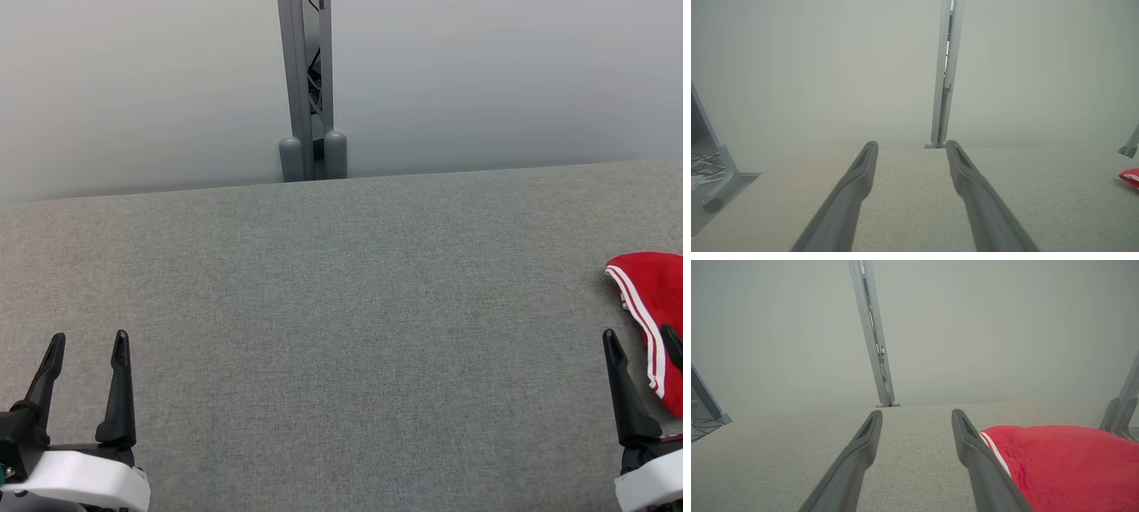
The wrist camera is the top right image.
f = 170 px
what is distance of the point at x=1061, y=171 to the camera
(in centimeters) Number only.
40.3
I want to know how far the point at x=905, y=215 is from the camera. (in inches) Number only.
11.1
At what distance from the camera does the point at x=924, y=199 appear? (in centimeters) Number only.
31.4
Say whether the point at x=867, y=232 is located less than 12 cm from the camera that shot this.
Nope.
